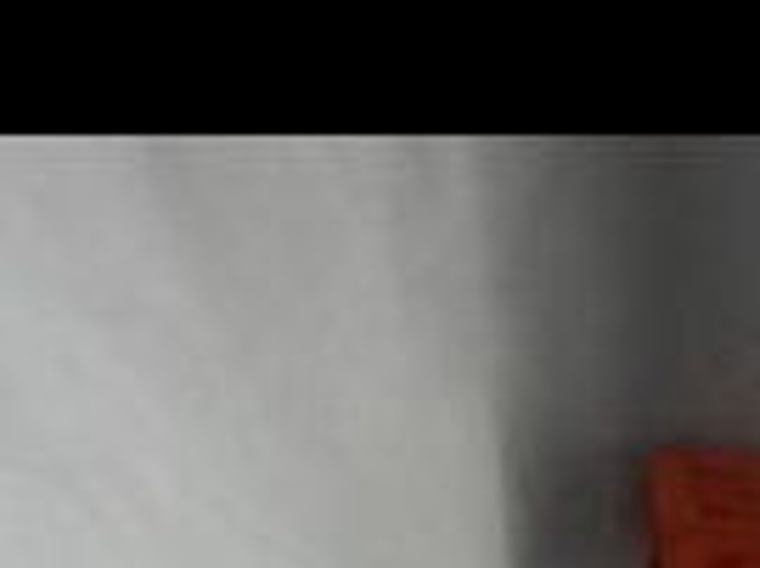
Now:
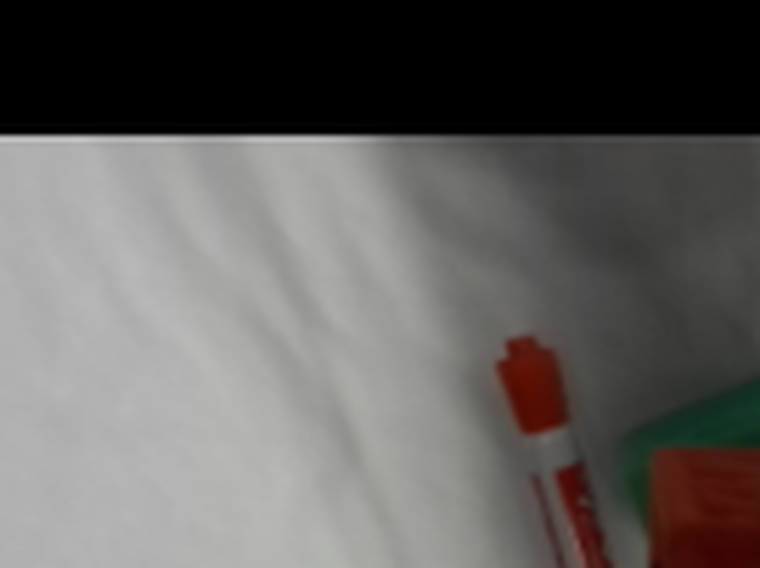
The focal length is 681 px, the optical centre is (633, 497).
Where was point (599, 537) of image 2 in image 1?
out of view
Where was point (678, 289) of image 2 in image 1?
out of view
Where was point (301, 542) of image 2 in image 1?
out of view
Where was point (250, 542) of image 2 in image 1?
out of view
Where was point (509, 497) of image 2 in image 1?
out of view
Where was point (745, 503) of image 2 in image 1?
on the gripper
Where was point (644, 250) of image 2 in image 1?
out of view
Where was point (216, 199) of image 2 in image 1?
out of view
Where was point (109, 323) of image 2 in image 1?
out of view
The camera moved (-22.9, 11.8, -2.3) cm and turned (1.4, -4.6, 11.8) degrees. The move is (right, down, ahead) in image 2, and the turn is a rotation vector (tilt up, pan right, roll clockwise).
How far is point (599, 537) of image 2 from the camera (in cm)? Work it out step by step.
Same point in image 1: out of view, so can't triangulate
Estimated depth: about 21.9 cm
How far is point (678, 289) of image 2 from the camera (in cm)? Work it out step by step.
Same point in image 1: out of view, so can't triangulate
Estimated depth: about 20.6 cm
